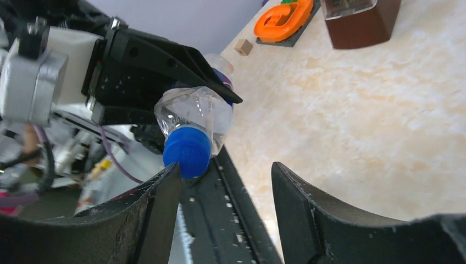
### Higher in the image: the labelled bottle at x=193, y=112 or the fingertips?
In the image, the labelled bottle at x=193, y=112 appears higher than the fingertips.

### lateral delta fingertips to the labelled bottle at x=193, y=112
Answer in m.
0.026 m to the left to line up with the labelled bottle at x=193, y=112.

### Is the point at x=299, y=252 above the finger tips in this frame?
No.

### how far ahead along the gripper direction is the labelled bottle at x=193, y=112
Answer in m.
0.048 m more.

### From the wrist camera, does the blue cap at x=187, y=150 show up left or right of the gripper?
Should be left.

